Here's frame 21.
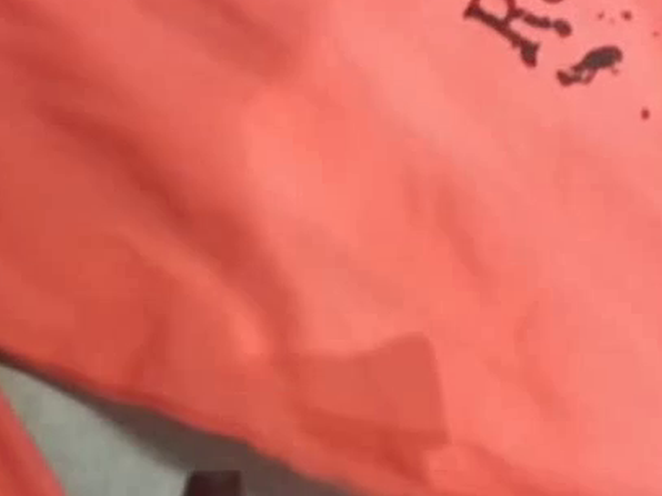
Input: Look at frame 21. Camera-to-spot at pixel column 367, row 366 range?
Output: 24.0 centimetres
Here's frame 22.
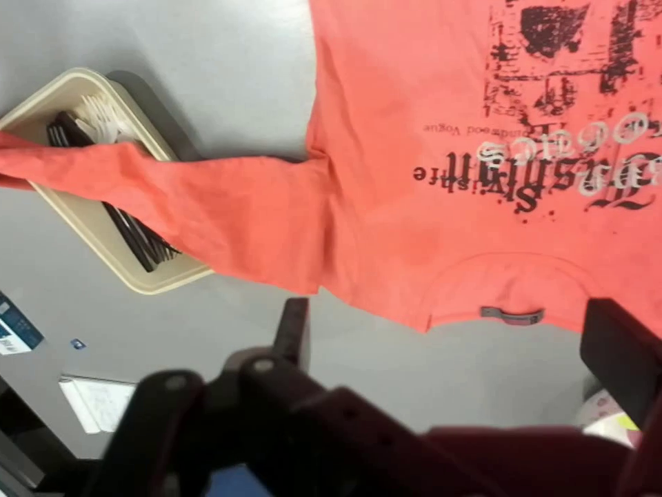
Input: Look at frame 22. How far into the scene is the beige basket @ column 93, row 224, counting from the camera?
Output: 55.3 centimetres
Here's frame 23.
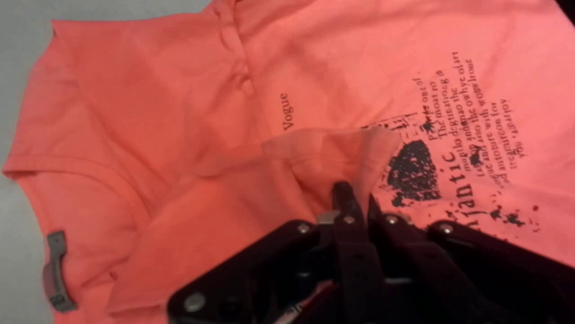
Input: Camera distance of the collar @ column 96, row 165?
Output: 26.8 centimetres
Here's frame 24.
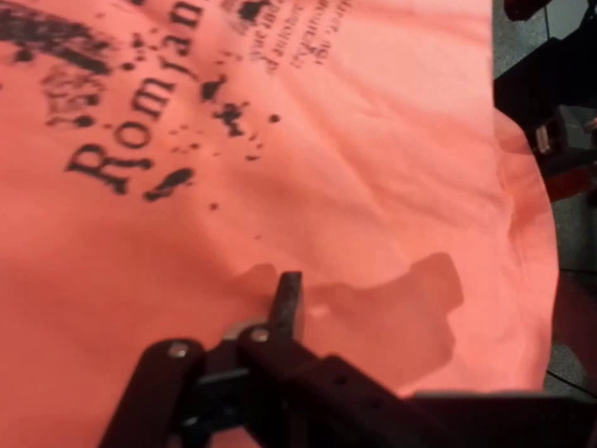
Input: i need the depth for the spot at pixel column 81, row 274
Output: 15.3 centimetres
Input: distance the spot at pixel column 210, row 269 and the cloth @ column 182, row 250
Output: 1.1 centimetres
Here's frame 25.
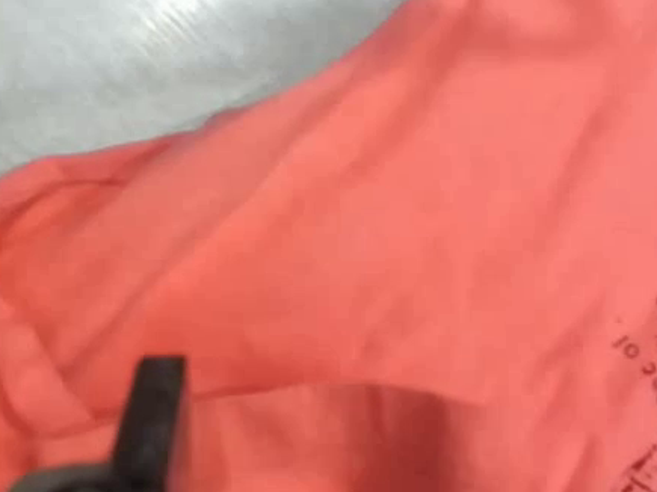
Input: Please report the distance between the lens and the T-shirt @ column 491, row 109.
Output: 30.1 centimetres
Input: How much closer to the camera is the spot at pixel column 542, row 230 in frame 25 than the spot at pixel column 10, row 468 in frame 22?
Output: 83.4 centimetres
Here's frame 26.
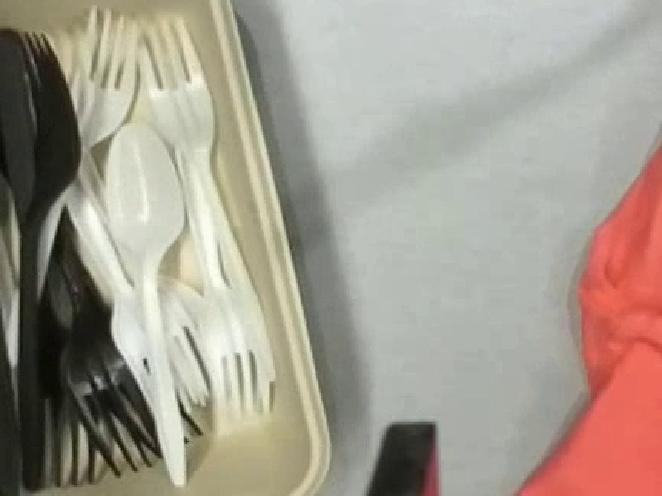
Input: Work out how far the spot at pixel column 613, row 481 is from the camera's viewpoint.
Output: 45.5 centimetres
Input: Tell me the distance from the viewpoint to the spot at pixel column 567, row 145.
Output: 45.5 centimetres
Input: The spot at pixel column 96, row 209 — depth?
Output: 47.8 centimetres
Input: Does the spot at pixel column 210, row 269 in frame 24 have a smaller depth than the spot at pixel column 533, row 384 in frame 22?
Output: Yep
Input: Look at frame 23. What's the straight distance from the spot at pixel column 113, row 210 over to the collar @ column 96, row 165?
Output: 4.0 centimetres
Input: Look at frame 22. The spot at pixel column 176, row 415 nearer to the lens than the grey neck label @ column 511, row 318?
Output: Yep
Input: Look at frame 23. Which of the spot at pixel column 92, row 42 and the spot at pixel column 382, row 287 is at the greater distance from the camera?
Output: The spot at pixel column 92, row 42
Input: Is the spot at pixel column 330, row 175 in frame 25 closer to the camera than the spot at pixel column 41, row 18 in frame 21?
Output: Nope
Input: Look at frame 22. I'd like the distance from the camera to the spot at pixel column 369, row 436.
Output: 8.6 centimetres
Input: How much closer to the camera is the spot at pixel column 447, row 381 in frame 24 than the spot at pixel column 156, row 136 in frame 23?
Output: 8.3 centimetres
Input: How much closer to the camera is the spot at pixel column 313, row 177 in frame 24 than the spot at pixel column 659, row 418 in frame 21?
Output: 7.5 centimetres
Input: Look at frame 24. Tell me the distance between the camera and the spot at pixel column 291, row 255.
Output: 17.4 centimetres
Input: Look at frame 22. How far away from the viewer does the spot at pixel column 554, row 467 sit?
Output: 8.6 centimetres
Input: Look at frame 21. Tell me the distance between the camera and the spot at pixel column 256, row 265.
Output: 23.8 centimetres
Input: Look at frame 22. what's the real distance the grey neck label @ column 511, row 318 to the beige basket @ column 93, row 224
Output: 45.9 centimetres
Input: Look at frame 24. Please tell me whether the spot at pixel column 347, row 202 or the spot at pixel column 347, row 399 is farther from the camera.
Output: The spot at pixel column 347, row 202
